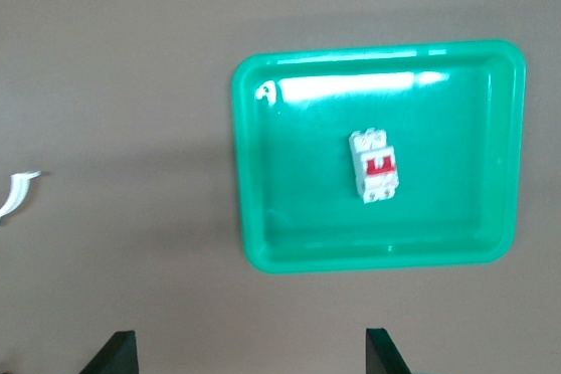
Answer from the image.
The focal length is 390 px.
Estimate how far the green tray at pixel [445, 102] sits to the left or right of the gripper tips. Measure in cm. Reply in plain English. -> The TCP must translate sideways to align with the green tray at pixel [445, 102], by 21.8 cm right.
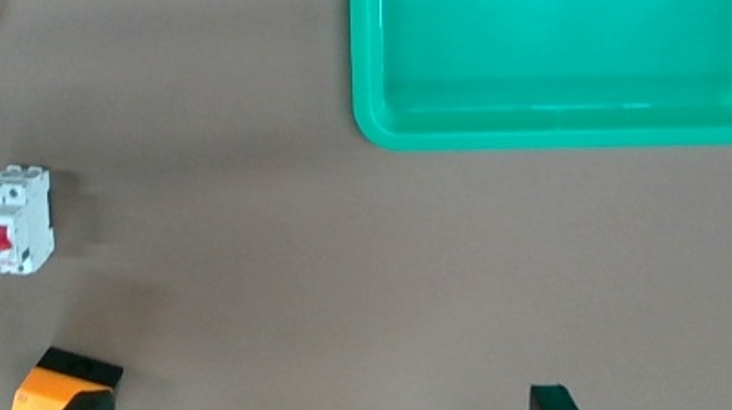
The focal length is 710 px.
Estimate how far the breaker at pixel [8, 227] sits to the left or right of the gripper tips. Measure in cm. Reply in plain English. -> The TCP must translate sideways to align with the breaker at pixel [8, 227], by 25.8 cm left.
